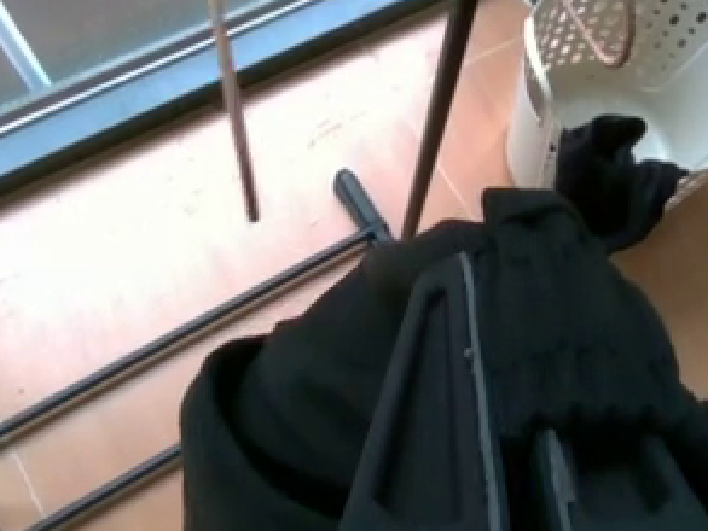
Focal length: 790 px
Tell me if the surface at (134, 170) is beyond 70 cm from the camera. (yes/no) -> yes
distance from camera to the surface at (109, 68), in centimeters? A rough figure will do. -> Roughly 141 cm.
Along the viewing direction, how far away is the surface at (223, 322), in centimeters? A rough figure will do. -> Maybe 132 cm.
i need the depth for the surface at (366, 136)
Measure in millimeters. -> 1461 mm or so.
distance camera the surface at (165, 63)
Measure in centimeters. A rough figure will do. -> Looks like 144 cm.
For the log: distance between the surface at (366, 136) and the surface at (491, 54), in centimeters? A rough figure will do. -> Roughly 31 cm in a straight line.
